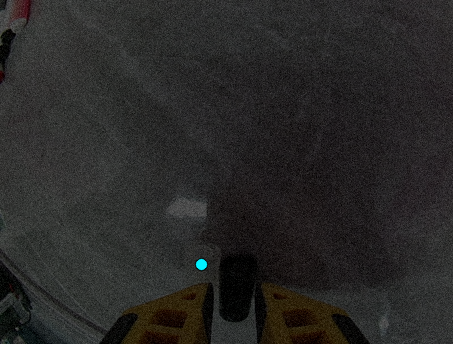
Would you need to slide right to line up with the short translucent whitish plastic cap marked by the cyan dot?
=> No.
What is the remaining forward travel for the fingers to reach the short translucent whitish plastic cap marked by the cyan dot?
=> Approx. 1.1cm.
